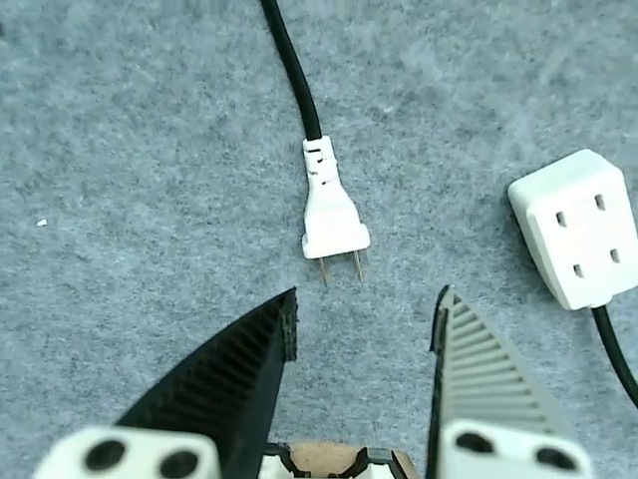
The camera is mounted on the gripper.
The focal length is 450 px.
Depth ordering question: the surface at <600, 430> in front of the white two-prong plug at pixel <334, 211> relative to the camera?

no

